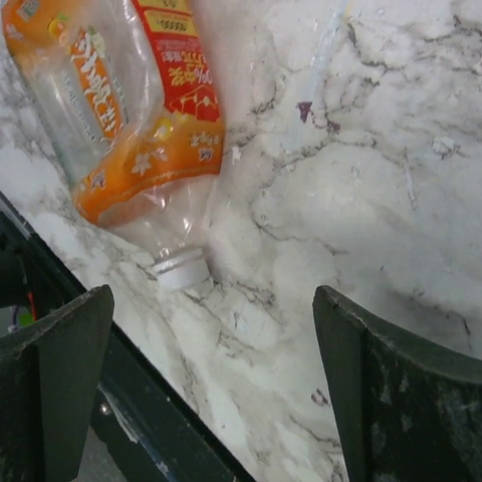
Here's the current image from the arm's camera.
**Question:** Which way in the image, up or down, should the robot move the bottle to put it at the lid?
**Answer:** Down.

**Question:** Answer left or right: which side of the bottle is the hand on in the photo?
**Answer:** Right.

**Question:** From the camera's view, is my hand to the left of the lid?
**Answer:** No.

